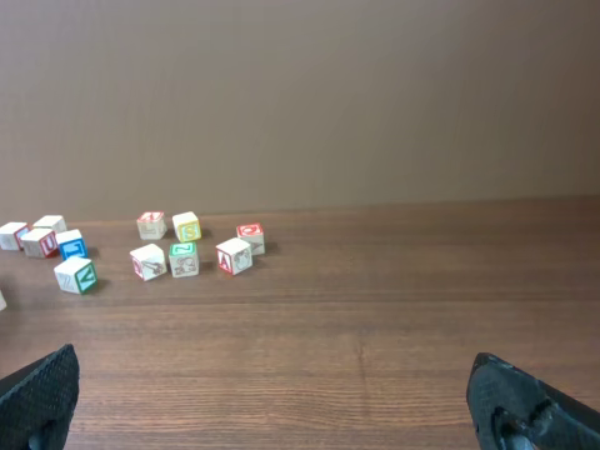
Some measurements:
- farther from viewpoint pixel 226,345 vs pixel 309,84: pixel 309,84
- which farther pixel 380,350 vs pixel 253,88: pixel 253,88
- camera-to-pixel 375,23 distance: 521 millimeters
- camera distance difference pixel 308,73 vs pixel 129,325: 151 millimeters
